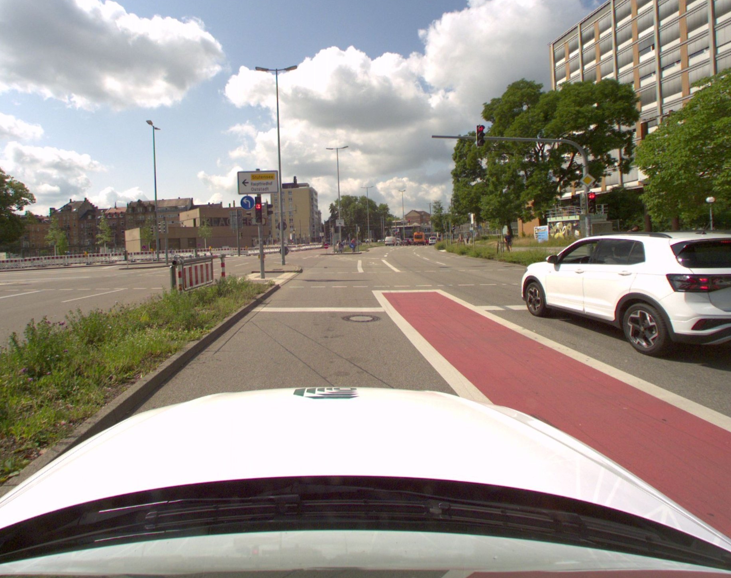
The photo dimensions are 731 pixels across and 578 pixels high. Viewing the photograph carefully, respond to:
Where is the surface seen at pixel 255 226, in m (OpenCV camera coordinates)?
(-19.52, -10.76, 65.46)

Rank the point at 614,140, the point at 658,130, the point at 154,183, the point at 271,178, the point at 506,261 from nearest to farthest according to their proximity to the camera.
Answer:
the point at 271,178
the point at 658,130
the point at 506,261
the point at 154,183
the point at 614,140

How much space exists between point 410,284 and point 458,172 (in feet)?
148

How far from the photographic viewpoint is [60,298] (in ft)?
34.3

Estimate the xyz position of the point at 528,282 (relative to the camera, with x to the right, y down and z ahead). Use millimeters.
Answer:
(3245, -176, 8350)

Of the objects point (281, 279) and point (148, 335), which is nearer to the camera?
point (148, 335)

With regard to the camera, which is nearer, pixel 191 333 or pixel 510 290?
pixel 191 333

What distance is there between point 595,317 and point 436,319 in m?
2.47

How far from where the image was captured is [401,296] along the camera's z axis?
419 inches

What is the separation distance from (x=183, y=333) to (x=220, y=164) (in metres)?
12.0

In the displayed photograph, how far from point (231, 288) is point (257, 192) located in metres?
7.29

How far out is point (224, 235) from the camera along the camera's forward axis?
2412 inches

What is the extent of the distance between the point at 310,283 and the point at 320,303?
4834mm

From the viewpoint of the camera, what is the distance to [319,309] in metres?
8.63

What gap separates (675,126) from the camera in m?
17.8

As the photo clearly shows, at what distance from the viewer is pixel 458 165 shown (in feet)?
177

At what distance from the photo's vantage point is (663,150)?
18.2 meters

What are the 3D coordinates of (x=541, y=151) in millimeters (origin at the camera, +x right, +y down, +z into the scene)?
(21458, -16945, 49273)

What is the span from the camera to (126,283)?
49.6 ft

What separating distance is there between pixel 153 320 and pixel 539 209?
151ft

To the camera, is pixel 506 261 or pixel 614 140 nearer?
pixel 506 261

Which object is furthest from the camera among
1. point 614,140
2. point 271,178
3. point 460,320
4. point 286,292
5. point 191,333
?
point 614,140

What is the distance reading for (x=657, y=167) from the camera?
16.7 metres
